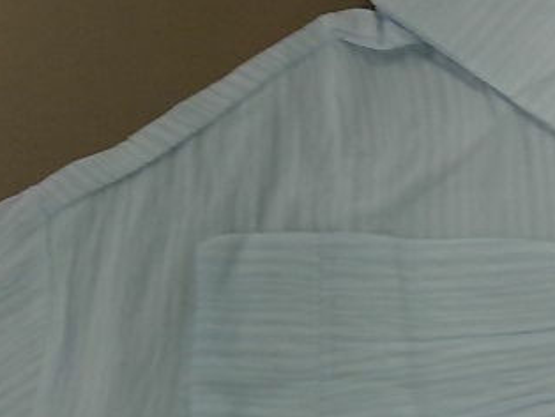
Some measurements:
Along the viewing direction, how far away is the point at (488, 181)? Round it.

approx. 0.30 m

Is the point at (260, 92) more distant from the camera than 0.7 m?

no

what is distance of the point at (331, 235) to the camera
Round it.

approx. 0.31 m

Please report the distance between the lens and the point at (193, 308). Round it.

approx. 0.31 m

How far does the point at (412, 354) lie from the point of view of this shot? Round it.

approx. 0.29 m

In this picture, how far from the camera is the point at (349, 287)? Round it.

approx. 0.30 m

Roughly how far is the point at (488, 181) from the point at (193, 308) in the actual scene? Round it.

approx. 0.12 m

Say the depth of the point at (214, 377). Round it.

approx. 0.30 m

